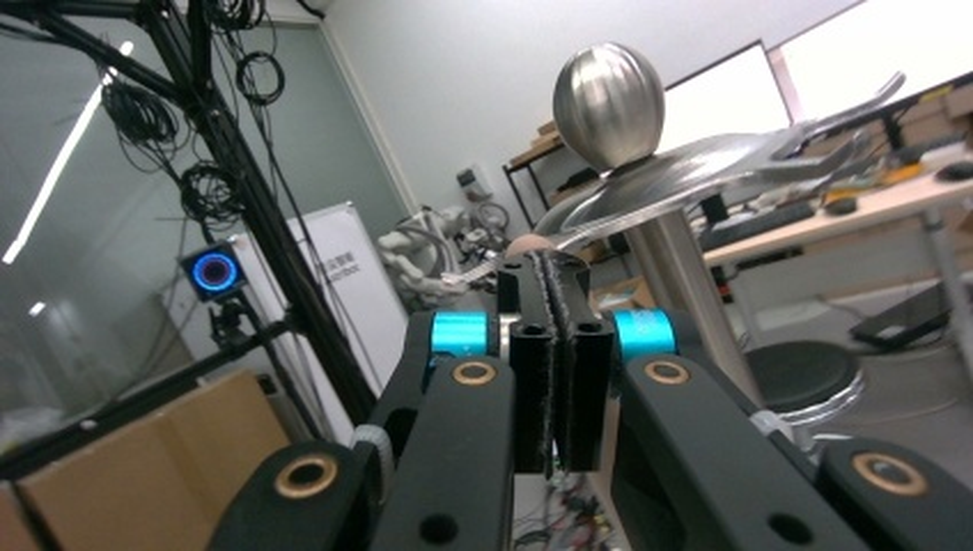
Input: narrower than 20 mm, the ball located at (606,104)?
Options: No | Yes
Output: No
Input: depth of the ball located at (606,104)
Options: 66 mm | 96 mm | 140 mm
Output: 140 mm
